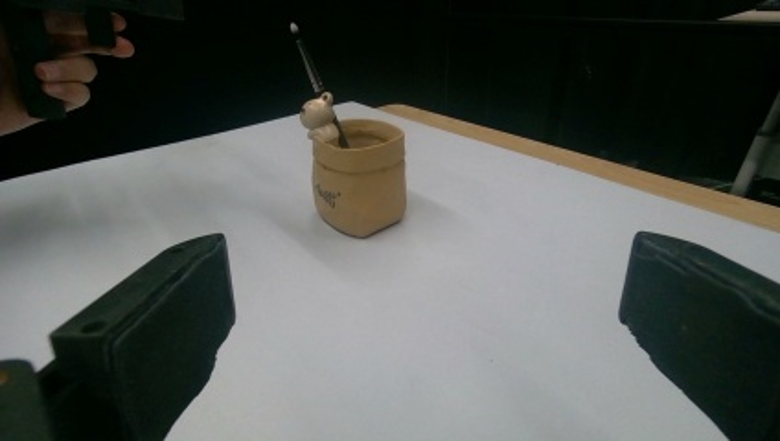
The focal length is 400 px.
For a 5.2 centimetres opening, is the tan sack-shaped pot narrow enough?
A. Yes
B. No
B
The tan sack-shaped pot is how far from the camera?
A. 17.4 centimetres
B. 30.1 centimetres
B
